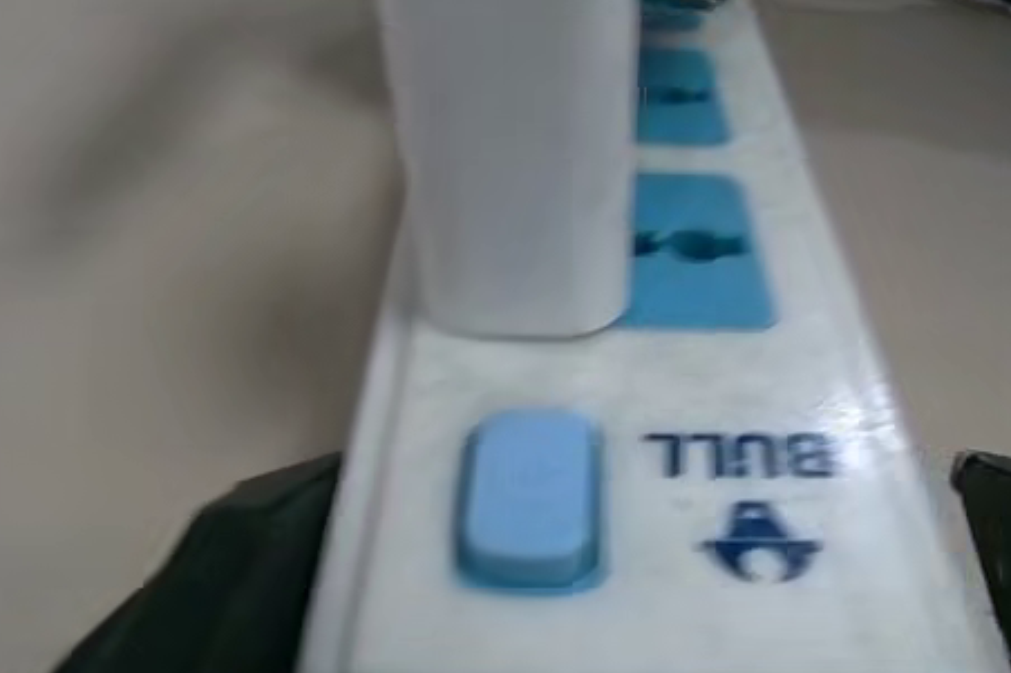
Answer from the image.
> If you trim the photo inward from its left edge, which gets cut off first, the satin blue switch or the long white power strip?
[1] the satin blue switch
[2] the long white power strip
1
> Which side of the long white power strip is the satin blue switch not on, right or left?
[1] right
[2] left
1
